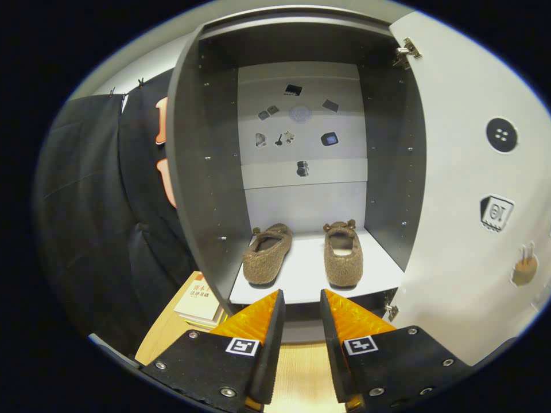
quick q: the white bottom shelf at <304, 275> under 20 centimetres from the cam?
no
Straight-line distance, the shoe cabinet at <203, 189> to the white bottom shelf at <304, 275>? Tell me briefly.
Around 25.8 centimetres, point to point.
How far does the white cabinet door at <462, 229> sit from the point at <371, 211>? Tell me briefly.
Around 33.3 centimetres.
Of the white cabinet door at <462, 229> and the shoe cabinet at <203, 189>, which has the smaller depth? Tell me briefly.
It looks like the white cabinet door is nearer.
